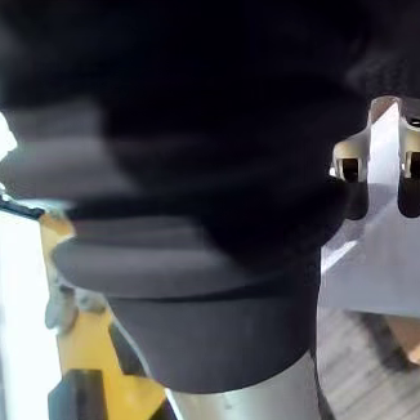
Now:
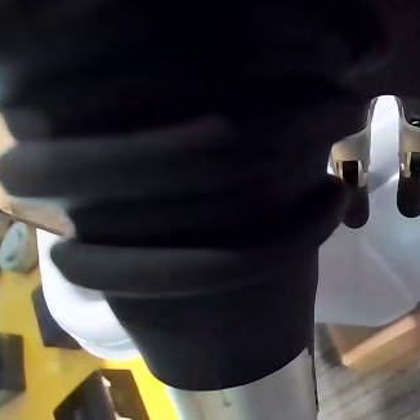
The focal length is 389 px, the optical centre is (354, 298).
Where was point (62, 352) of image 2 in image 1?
[138, 380]
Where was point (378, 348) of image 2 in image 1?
out of view
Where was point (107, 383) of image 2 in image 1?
hidden
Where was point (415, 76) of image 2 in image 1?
on the gripper
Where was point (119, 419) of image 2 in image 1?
out of view
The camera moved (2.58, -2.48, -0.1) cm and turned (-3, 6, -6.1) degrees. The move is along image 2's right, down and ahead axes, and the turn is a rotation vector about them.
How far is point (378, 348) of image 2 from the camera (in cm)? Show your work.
Match in image 1: out of view, so can't triangulate
Depth ≈ 46.8 cm
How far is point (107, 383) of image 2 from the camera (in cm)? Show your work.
Match in image 1: hidden, so can't triangulate
Depth ≈ 52.7 cm
